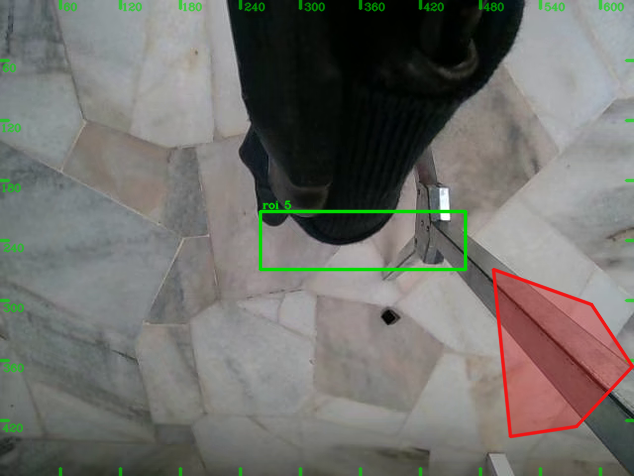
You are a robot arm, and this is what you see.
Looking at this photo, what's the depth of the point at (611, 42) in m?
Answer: 0.592 m.
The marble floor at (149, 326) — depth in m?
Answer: 0.821 m.
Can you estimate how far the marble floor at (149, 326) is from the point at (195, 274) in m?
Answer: 0.168 m.
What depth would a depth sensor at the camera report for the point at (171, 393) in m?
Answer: 0.885 m.
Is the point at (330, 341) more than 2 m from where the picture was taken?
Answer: No.
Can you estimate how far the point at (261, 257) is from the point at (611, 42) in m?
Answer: 0.655 m.
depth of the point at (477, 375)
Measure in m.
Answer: 0.835 m.
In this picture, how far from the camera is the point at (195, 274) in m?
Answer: 0.769 m.
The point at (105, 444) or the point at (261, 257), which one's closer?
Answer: The point at (261, 257).
